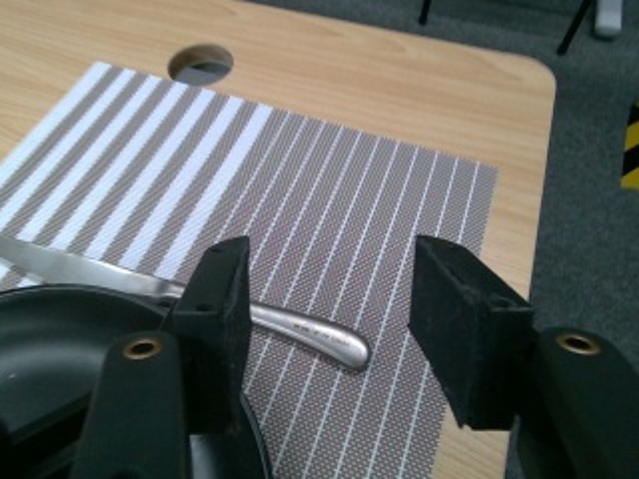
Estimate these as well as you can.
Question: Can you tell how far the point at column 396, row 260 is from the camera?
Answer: 24.0 cm

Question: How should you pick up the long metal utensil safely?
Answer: Grip it by its rounded handle and keep the other end pointed away from people.

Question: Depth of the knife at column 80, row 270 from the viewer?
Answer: 23.3 cm

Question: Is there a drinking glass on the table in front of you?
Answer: No, there isn't.

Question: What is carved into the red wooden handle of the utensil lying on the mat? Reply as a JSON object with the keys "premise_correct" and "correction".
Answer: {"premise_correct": false, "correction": "The handle is not red wood; it is silver-coloured metal."}

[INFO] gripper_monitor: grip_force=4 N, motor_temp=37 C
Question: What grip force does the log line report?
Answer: 4 N

